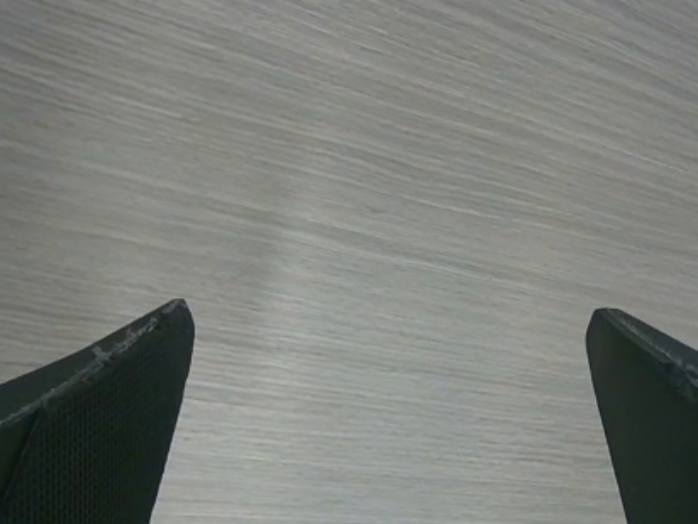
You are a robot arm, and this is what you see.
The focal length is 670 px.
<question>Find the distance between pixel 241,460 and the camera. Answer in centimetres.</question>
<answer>~35.3 cm</answer>
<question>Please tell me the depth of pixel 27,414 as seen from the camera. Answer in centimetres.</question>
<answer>~8.8 cm</answer>
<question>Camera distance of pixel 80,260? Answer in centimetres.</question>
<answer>~32.9 cm</answer>
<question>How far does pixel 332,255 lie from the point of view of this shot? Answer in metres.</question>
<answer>~0.368 m</answer>
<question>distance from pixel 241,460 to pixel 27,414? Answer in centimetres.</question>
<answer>~27.7 cm</answer>
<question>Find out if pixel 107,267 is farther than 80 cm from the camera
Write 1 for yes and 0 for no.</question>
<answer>0</answer>
